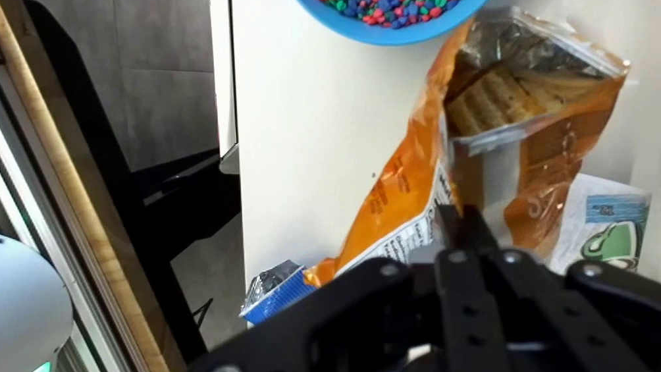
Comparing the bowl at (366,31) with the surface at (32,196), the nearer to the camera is the bowl at (366,31).
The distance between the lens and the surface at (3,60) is 0.49 m.
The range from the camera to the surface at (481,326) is 0.09 m.
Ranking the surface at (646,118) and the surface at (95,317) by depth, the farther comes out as the surface at (95,317).
